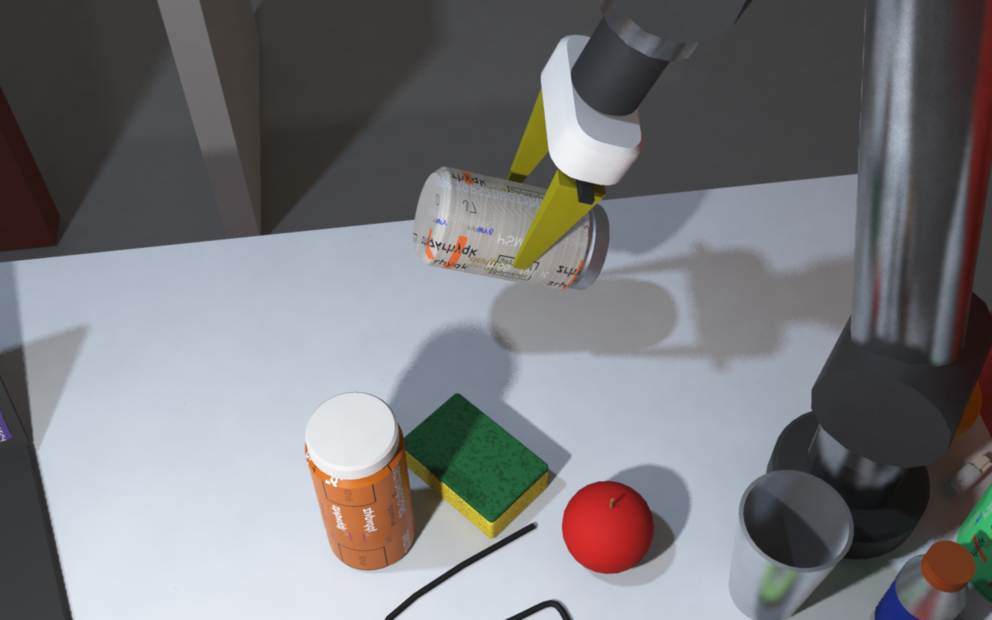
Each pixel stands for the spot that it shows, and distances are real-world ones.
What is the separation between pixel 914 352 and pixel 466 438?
0.340 meters

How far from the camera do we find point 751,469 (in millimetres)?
866

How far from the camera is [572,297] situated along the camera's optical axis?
97.4cm

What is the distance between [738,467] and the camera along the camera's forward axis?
86.7cm

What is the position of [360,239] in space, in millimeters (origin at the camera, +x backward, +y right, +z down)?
(-1019, -126, -66)

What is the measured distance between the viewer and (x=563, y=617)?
2.581 feet

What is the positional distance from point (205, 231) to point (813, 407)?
1449 millimetres

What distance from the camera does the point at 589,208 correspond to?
2.464ft

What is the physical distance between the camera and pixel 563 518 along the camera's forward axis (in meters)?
0.797

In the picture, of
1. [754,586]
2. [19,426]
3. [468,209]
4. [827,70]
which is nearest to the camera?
[754,586]

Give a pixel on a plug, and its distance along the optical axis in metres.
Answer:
[968,476], 0.847 metres

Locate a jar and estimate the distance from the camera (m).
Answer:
(497, 231), 0.805 m

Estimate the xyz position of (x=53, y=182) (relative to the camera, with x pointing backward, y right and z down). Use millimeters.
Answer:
(-2034, -823, -237)

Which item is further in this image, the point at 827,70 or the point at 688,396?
the point at 827,70

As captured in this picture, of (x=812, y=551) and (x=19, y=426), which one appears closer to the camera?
(x=812, y=551)

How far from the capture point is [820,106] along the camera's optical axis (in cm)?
215.9

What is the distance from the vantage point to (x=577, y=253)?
82.9 centimetres

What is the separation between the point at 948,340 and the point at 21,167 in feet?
5.146

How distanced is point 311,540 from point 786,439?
37.1 cm
